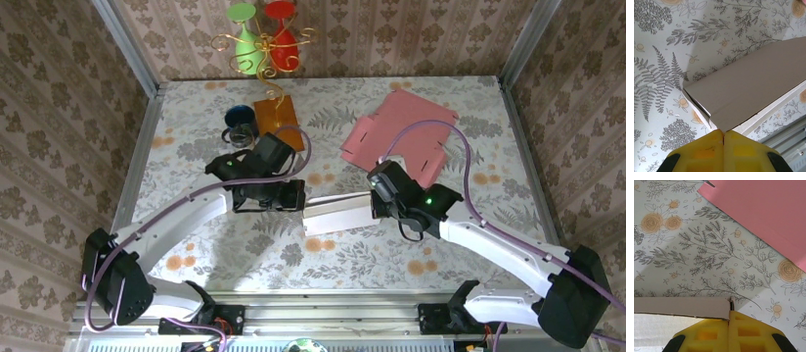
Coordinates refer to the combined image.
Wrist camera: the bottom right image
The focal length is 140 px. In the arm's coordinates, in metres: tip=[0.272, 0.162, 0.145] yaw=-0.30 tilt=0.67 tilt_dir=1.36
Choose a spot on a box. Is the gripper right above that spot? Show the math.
Box: pixel (668, 306)
Going straight down, the gripper lands at: (733, 307)
Error right in the picture ≈ -0.038 m
Error up in the picture ≈ 0.009 m
Picture right, in the arm's axes = (cos(yaw), sin(yaw)) = (cos(-0.30), sin(-0.30)) = (0.955, -0.296)
Picture up, in the arm's axes = (-sin(yaw), cos(yaw)) = (0.296, 0.955)
Move = error right × picture right + error up × picture up = -0.038 × (0.955, -0.296) + 0.009 × (0.296, 0.955) = (-0.034, 0.020) m
Target = tip + move = (0.272, 0.162) + (-0.034, 0.020) = (0.238, 0.182) m
Distance to move = √((-0.034)² + 0.020²) = 0.039 m
Lined up (within 0.02 m)? 0.039 ≥ 0.02, so no
